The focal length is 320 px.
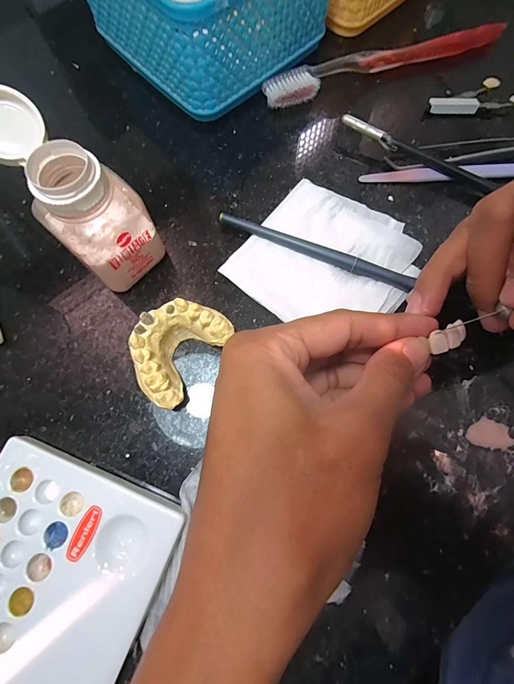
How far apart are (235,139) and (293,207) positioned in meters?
0.068

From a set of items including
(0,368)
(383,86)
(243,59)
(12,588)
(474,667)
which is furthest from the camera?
(474,667)

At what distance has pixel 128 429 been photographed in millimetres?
165

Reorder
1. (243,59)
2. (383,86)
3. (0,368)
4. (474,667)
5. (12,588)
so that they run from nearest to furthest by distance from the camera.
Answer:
(12,588), (0,368), (243,59), (383,86), (474,667)

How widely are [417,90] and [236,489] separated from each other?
0.944 ft

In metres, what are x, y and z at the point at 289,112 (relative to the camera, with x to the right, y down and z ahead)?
(0.023, -0.163, 0.225)

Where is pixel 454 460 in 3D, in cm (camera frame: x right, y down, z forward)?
(10.1, 6.1, 16.3)

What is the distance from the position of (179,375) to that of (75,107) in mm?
207

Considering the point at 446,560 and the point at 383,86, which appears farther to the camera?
the point at 383,86

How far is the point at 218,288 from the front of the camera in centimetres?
18.8

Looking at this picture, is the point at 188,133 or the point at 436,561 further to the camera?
the point at 188,133

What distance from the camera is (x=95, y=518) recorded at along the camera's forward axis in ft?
0.472

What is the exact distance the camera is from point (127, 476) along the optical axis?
0.159 metres

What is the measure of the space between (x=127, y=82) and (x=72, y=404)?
23.0 cm

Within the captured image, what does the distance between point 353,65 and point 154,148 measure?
156 mm

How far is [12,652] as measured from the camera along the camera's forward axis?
0.130 meters

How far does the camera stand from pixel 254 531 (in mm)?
83

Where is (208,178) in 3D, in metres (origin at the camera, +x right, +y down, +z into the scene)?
(-0.032, -0.107, 0.208)

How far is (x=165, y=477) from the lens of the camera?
158 millimetres

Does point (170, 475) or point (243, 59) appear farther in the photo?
point (243, 59)

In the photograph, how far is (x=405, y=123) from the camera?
0.727 feet

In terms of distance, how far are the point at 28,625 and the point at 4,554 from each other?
3.0 cm

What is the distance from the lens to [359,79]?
0.761ft
